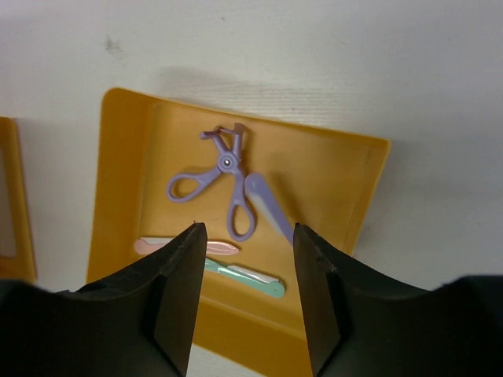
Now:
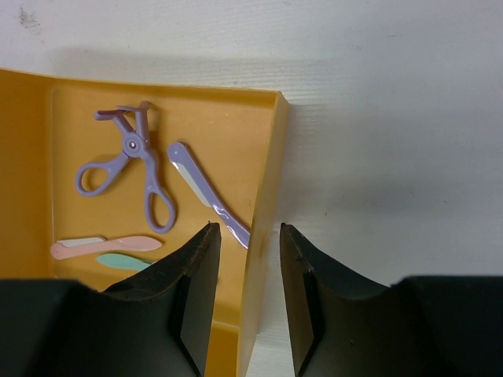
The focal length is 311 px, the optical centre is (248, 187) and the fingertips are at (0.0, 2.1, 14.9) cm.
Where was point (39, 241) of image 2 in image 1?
[125, 237]
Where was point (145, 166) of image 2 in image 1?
[234, 181]
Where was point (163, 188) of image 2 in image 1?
[247, 202]
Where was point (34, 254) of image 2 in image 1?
[118, 248]
